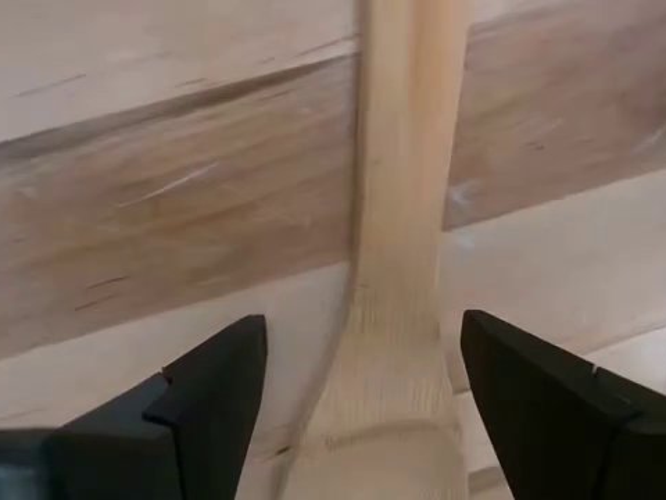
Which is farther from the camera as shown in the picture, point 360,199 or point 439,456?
point 439,456

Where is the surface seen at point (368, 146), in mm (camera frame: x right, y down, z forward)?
(7, -22, 95)

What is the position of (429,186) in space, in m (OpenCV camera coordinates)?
(0.022, -0.014, 0.101)

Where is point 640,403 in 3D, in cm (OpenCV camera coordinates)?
(4.3, 2.1, 6.3)

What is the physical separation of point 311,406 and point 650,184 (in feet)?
0.341

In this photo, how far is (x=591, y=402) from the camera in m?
0.063

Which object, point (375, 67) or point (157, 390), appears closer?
point (157, 390)

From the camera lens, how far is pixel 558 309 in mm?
123

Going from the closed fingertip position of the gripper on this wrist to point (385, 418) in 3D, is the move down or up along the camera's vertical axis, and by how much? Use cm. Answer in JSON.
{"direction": "down", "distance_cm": 2.7}

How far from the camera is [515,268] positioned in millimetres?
115

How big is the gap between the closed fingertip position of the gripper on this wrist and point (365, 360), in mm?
11

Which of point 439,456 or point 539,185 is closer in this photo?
point 539,185

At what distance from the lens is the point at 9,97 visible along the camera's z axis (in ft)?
0.268

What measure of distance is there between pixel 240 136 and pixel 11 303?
6.2cm

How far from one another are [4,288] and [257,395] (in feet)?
0.193

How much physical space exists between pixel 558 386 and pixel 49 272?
0.100 m

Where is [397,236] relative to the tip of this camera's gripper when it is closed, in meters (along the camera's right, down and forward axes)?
(0.006, -0.022, -0.006)

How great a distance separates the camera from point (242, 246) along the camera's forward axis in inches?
3.92

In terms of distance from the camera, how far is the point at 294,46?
8.7cm

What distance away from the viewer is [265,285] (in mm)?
104

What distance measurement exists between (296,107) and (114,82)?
1.37 inches

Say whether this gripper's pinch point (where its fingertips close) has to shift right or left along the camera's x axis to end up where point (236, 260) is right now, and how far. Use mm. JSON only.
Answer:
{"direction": "left", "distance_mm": 31}

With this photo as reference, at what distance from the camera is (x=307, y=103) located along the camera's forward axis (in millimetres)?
91

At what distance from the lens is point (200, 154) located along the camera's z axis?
0.091 metres

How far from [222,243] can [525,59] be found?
0.077m

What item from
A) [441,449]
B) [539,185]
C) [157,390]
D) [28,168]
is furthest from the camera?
[441,449]

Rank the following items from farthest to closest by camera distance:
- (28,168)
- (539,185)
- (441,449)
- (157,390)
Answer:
(441,449)
(539,185)
(28,168)
(157,390)
